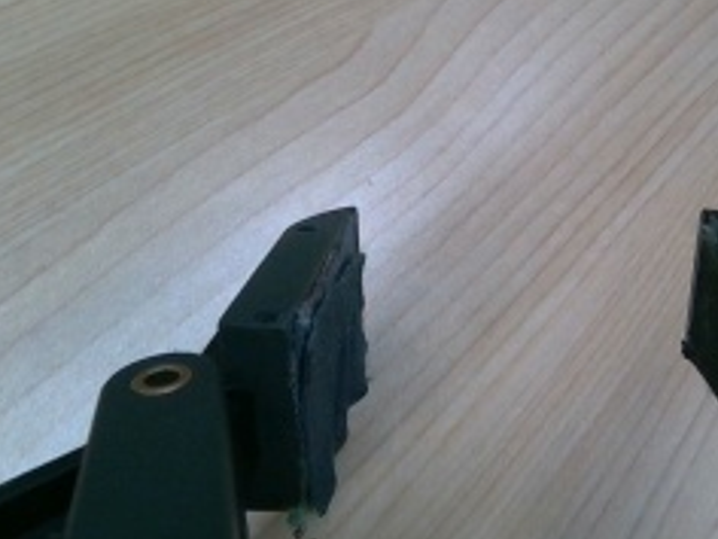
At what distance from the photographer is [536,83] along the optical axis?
16.6 cm

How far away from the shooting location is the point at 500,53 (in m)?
0.167

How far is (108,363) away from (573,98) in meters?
0.124

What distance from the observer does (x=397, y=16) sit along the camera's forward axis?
16.7 centimetres

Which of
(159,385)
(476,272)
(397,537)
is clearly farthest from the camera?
(476,272)

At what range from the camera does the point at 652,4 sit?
18.3cm

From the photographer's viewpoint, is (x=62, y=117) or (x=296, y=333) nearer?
(x=296, y=333)

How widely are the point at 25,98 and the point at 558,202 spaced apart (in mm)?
117

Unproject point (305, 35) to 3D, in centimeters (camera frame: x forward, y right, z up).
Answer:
(16.1, -1.2, 5.6)

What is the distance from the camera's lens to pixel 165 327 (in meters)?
0.132

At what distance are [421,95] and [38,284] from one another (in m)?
0.090

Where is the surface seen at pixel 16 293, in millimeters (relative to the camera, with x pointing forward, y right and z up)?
(131, -61, -4)

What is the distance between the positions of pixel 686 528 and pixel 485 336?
5.8cm

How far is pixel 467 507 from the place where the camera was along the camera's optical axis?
0.127 meters

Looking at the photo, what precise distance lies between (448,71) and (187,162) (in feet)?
0.218

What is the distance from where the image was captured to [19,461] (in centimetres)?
12.1

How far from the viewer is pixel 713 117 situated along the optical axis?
0.560 feet

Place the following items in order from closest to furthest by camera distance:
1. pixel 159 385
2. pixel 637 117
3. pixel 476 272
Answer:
pixel 159 385 → pixel 476 272 → pixel 637 117

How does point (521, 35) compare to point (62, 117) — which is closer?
point (62, 117)

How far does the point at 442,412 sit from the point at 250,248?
5.1 cm

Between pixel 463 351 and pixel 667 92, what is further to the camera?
pixel 667 92

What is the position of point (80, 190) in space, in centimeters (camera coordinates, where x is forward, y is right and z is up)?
(14.0, -5.4, 1.6)

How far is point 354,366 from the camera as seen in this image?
0.329 feet
